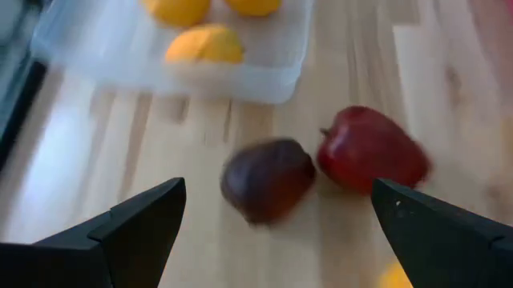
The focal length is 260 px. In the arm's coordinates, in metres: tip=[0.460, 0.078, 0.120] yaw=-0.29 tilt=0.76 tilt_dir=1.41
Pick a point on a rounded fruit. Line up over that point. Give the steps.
Rounded fruit: at (267, 180)
Spot straight below the gripper: (288, 225)
Gap right in the image ≈ -0.013 m
Gap up in the image ≈ 0.025 m
Image right, in the arm's axes = (cos(yaw), sin(yaw)) = (cos(-0.29), sin(-0.29)) = (0.958, -0.286)
Image up, in the arm's axes = (-sin(yaw), cos(yaw)) = (0.286, 0.958)
Move = gap right · image right + gap up · image up = -0.013 · (0.958, -0.286) + 0.025 · (0.286, 0.958) = (-0.005, 0.028) m
Goal = tip + move = (0.460, 0.078) + (-0.005, 0.028) = (0.455, 0.106) m
Length of the move = √((-0.005)² + 0.028²) = 0.028 m
Lined up before the move (within 0.02 m)? 0.028 ≥ 0.02, so no
